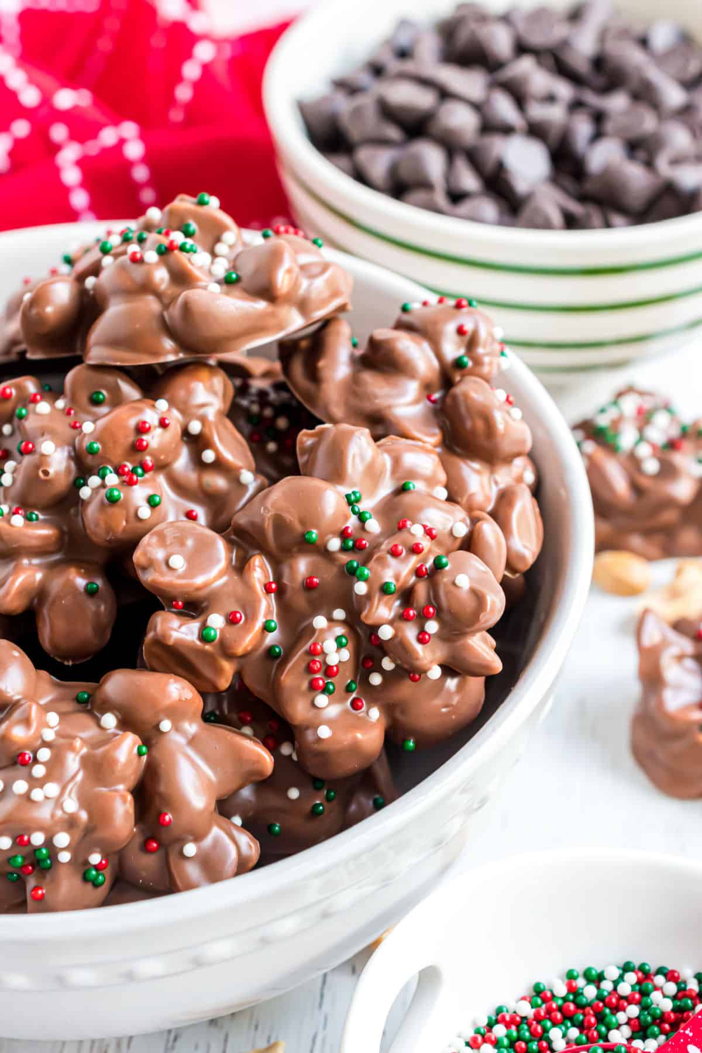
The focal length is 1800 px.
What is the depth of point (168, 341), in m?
0.24
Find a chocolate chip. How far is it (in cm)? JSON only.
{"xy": [624, 186], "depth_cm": 34.0}
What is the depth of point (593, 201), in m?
0.35
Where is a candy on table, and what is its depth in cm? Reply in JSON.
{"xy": [339, 598], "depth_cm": 23.4}
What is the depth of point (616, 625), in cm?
31.9
